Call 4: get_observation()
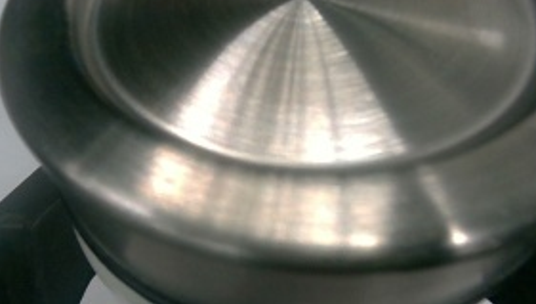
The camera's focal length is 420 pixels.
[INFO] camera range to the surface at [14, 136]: 21.1 centimetres.
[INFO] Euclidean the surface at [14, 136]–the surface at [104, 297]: 10.6 centimetres.
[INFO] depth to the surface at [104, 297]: 16.5 centimetres.
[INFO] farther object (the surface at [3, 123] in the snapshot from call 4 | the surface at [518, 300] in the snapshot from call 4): The surface at [3, 123] in the snapshot from call 4.
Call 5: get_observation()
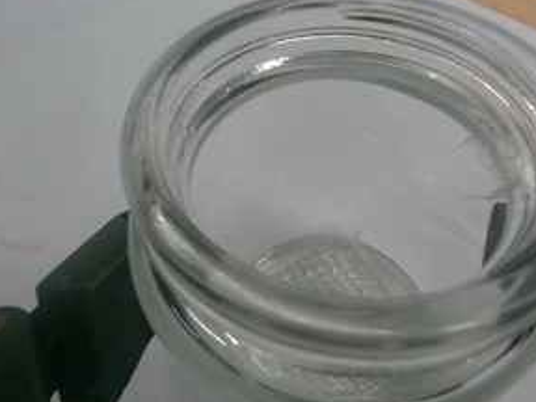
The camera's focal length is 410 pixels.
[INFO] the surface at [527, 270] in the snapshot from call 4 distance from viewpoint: 7.9 centimetres.
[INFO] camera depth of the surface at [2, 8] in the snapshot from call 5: 26.9 centimetres.
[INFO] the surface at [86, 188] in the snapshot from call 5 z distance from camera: 18.0 centimetres.
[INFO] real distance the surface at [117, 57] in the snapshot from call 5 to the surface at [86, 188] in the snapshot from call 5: 9.4 centimetres.
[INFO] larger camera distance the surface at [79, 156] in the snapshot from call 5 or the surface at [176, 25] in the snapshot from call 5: The surface at [176, 25] in the snapshot from call 5.
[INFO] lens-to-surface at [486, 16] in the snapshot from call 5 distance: 23.7 centimetres.
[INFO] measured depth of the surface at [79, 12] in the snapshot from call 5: 26.3 centimetres.
